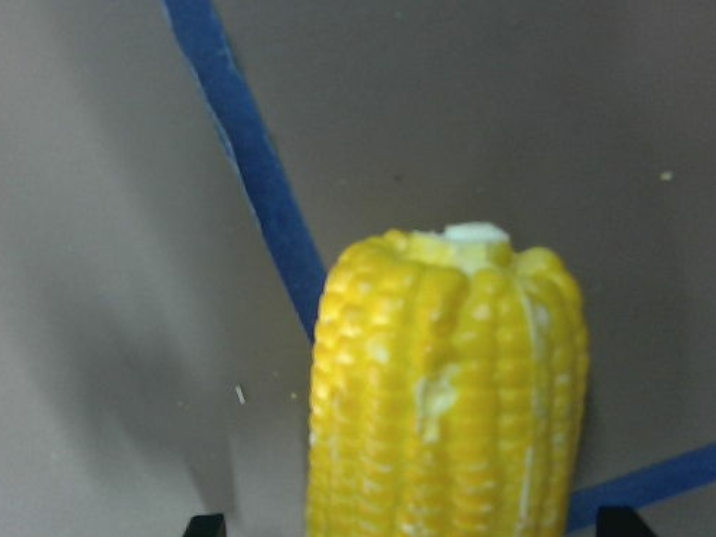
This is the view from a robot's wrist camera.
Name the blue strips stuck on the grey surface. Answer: The blue strips look like tape.
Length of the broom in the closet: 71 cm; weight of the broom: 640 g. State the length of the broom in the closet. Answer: The broom in the closet is 71 cm long.
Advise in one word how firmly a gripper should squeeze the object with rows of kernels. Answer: Gently
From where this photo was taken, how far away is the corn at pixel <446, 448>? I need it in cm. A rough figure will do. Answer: 11
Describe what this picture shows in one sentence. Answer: A piece of yellow corn on the cob sits on a grey surface marked with strips of blue tape, with dark tips visible at the bottom edge.
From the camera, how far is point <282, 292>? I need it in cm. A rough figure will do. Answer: 15
